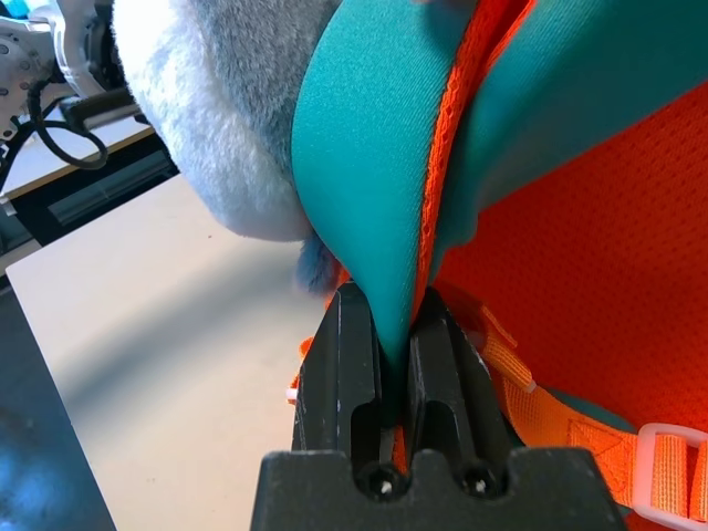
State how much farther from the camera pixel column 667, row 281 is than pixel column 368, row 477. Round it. 8 centimeters
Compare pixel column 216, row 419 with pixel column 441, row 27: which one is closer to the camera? pixel column 441, row 27
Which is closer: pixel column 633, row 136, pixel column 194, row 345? pixel column 633, row 136
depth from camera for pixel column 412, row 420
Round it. 9 centimeters
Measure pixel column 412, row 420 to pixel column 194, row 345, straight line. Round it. 33 centimeters
